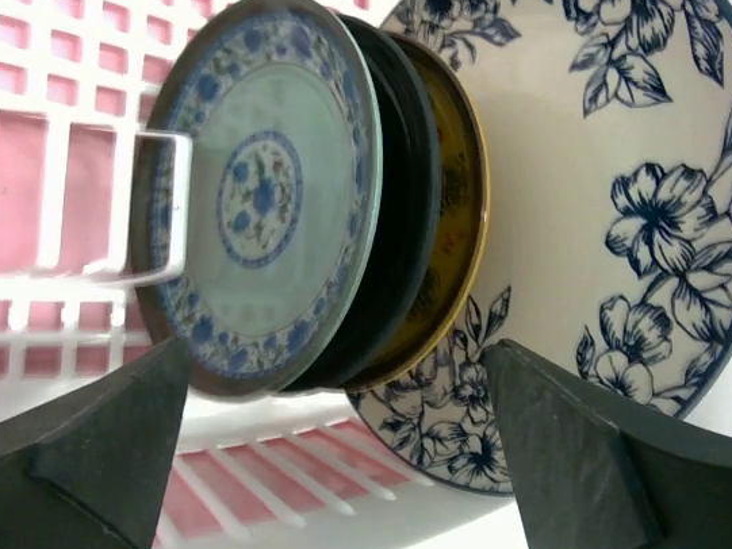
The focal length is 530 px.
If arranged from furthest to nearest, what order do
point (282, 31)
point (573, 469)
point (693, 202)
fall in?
point (282, 31) > point (693, 202) > point (573, 469)

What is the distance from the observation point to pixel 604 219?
0.186 metres

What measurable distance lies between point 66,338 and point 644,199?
235 mm

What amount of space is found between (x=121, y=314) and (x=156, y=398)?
14.2 centimetres

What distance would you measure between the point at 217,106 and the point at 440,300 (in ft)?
0.400

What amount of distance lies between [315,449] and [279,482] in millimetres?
41

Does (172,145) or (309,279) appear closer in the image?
(309,279)

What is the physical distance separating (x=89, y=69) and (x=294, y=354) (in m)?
0.171

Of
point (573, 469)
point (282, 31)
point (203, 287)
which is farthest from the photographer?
point (203, 287)

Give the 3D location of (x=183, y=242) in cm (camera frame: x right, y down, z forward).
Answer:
(-7.9, -1.4, 22.7)

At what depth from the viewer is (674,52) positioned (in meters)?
0.164

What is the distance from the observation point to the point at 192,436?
256 mm

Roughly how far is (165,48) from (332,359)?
0.599 ft

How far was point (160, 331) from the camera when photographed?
9.13 inches

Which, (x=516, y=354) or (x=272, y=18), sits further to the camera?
(x=272, y=18)

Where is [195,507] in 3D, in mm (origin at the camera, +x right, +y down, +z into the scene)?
(-62, 85, 191)

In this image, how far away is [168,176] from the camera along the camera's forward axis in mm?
229

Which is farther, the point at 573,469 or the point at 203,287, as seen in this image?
the point at 203,287

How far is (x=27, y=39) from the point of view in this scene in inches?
8.83

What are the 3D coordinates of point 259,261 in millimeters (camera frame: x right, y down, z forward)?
(-40, -5, 200)

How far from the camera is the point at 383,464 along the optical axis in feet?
0.789

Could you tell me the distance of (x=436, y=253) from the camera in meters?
0.193

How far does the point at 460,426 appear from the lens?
229mm
